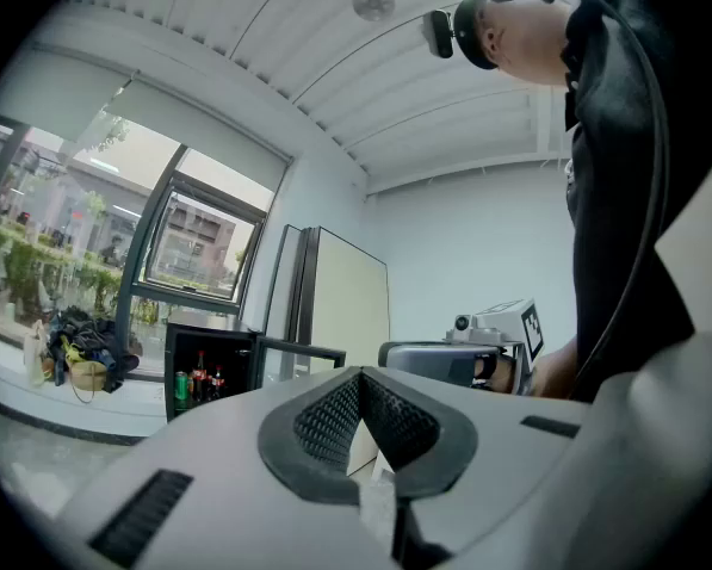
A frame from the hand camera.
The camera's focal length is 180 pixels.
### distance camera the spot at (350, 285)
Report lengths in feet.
4.4 ft

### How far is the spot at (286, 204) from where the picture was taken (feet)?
4.5 ft

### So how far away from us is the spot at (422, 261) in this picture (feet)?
5.2 ft

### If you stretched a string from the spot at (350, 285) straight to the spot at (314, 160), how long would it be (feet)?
4.2 ft

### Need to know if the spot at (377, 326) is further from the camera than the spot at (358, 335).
yes

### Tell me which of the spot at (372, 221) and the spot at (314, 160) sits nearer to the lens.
the spot at (314, 160)

